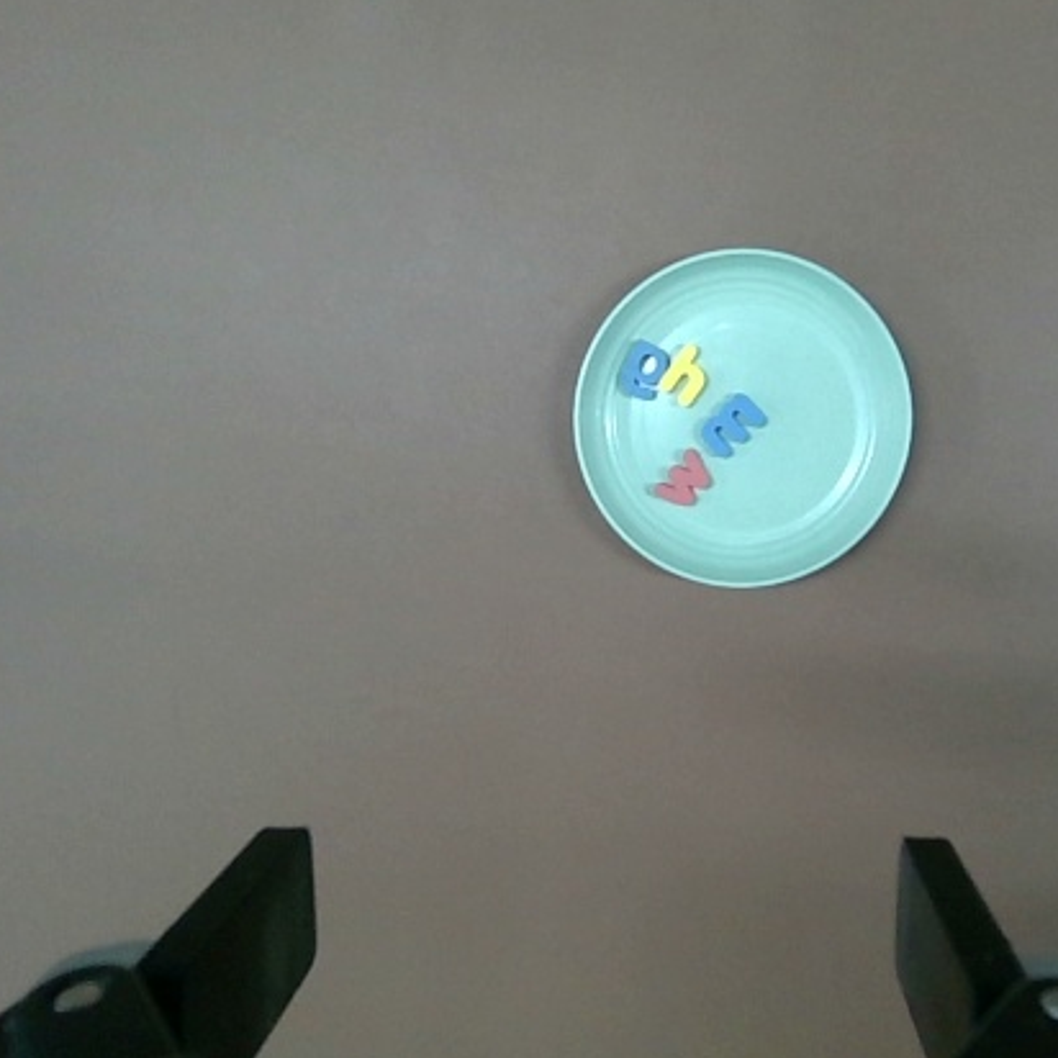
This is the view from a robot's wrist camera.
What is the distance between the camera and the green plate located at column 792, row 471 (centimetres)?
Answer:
about 61.0cm
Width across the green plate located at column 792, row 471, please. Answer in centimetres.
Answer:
about 19.9cm
